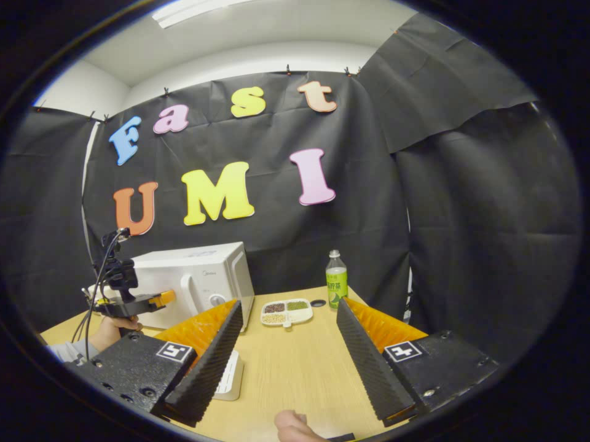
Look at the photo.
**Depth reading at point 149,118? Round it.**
29 inches

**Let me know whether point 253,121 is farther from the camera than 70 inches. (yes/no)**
No

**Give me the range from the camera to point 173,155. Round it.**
32 inches

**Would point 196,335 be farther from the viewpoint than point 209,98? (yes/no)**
No

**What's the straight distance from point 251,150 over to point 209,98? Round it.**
20 inches

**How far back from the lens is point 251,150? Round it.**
34 inches

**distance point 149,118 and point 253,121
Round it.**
25 inches

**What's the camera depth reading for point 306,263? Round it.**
32 inches

